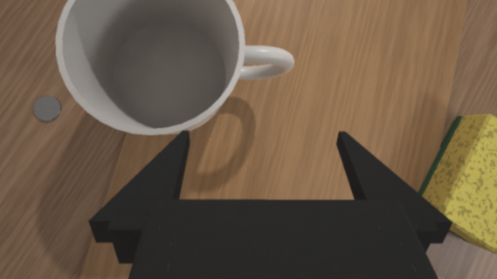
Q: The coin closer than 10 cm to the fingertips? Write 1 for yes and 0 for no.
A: 0
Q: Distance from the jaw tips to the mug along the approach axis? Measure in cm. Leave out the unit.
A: 11.6
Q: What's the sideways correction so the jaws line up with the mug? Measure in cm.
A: left: 7.7
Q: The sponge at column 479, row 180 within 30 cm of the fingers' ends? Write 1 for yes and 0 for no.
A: 1
